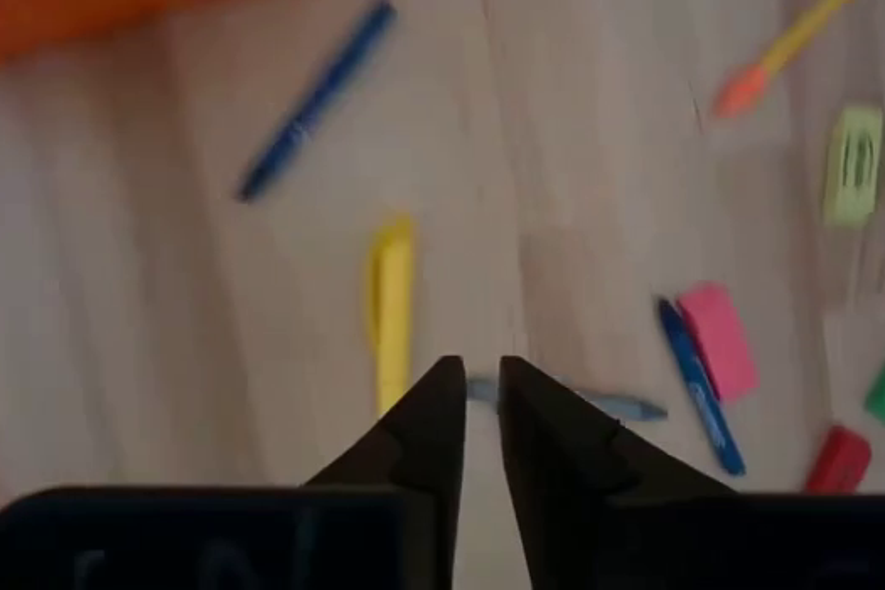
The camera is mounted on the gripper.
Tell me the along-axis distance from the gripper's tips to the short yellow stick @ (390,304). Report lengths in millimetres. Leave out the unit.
91

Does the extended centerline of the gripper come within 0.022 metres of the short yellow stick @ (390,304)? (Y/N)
N.

